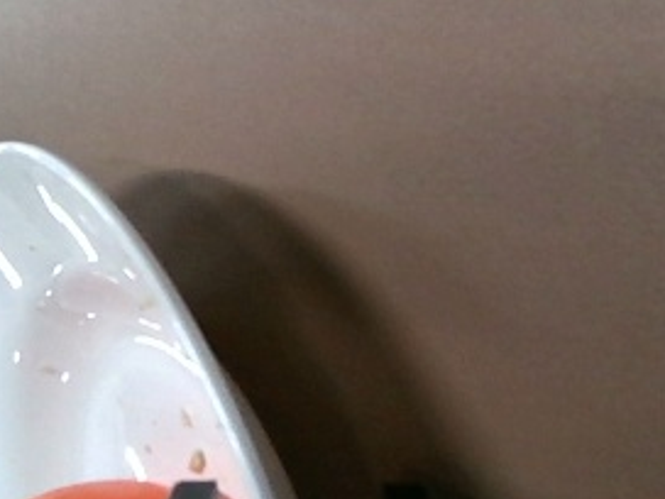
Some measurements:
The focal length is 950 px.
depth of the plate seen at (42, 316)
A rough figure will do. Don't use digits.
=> twenty-six centimetres
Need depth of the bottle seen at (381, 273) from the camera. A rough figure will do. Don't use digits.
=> not found
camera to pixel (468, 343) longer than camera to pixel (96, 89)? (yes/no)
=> no
